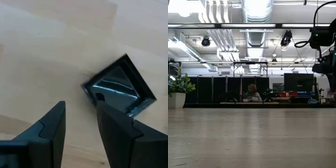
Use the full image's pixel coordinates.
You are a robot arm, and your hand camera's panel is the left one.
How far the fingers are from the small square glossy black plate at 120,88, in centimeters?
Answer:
7.7 centimeters
